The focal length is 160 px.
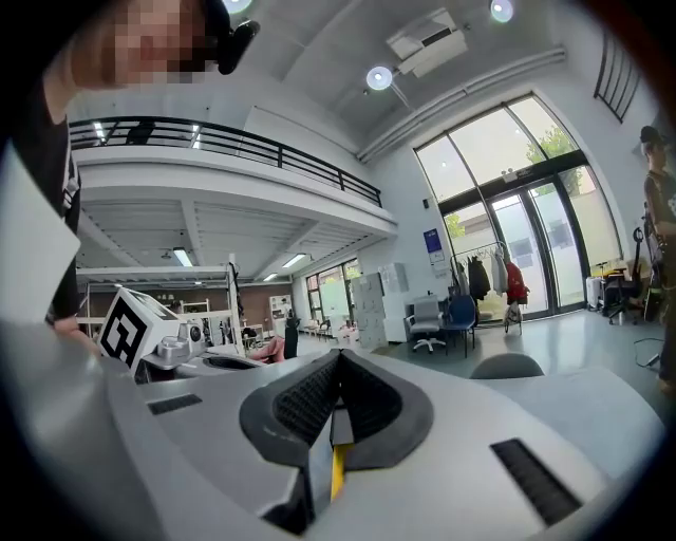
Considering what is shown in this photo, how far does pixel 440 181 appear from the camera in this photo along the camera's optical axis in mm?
3048

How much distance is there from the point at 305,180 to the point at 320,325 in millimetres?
4458

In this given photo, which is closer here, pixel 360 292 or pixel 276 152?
pixel 276 152

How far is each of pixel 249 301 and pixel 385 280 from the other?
478.9 cm

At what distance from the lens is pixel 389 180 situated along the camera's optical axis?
372.4cm

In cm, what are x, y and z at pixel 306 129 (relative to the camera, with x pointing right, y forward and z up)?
(-81.9, 297.9, 338.8)

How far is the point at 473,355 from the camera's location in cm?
168.9

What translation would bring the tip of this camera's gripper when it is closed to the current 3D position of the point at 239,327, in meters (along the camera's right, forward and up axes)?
(-0.989, 1.248, -0.479)

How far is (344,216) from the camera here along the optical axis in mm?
2599

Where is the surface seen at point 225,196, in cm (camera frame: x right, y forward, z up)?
(-133.1, 149.0, 87.9)

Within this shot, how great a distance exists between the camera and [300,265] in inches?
216.54

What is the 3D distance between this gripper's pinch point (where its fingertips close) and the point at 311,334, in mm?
5911

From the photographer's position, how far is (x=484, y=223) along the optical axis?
8.129ft

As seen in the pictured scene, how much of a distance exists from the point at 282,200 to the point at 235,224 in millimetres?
1279

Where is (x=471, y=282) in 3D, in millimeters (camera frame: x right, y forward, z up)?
(2370, 2429, -185)

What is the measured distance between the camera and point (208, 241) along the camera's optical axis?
2774mm

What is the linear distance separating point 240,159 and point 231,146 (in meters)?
0.670

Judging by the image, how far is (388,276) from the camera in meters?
3.450

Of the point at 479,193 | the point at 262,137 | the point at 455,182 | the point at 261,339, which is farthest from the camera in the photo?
the point at 261,339

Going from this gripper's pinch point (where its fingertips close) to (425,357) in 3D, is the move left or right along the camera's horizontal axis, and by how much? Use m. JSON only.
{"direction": "right", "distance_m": 1.273}

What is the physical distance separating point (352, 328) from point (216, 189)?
4.497 m

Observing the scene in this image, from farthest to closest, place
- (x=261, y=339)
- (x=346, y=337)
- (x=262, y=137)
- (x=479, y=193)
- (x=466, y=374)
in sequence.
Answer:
(x=261, y=339)
(x=346, y=337)
(x=479, y=193)
(x=262, y=137)
(x=466, y=374)

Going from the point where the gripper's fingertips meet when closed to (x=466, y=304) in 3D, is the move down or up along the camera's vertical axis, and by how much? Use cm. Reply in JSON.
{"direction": "down", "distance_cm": 45.1}

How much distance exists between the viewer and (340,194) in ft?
8.283

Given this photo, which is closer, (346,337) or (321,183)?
(321,183)

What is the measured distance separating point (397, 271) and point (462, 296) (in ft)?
4.676
